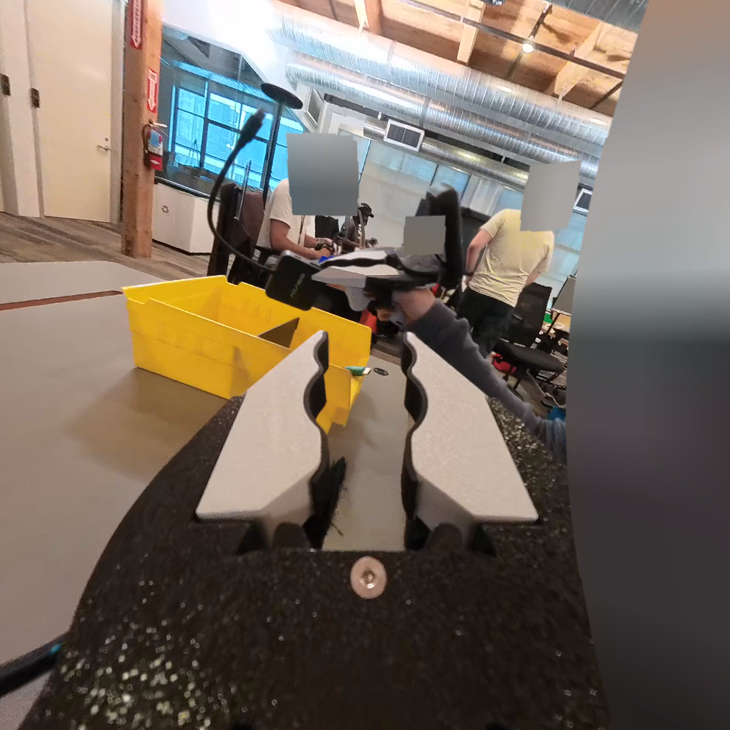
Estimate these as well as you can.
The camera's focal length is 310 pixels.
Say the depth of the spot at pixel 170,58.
approximately 3.87 metres
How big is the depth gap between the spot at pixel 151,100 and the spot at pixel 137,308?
approximately 2.39 metres
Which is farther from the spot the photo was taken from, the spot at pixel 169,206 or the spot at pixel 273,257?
the spot at pixel 169,206
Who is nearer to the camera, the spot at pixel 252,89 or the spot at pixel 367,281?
the spot at pixel 367,281
